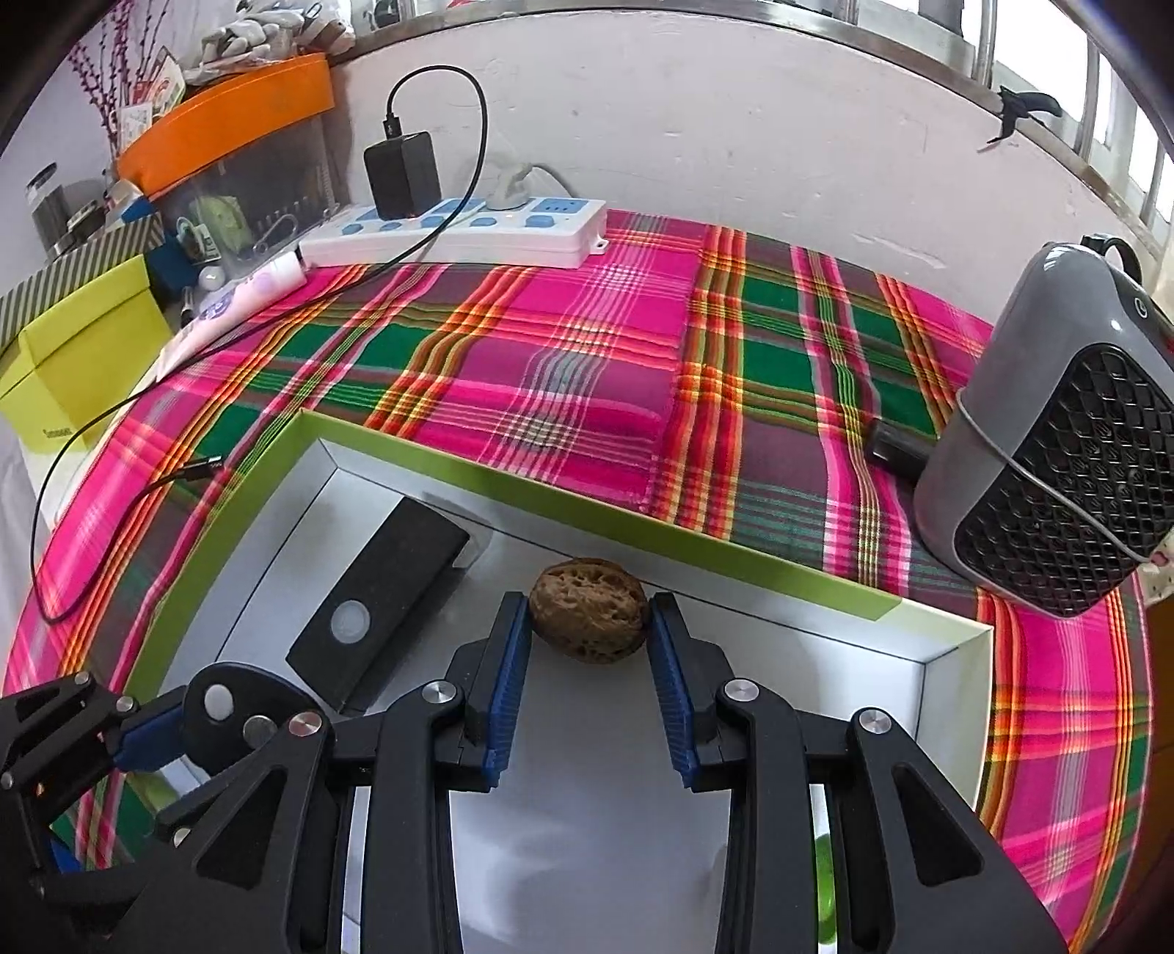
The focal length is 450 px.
[request] Discarding the one that sits higher in the picture, which of the white power strip or the walnut is kept?
A) the white power strip B) the walnut
[reply] B
[request] By the rule that equal-sized things look smaller with distance, which of two equal-sized objects at these positions would seem smallest, the walnut or the white power strip?
A) the walnut B) the white power strip
[reply] B
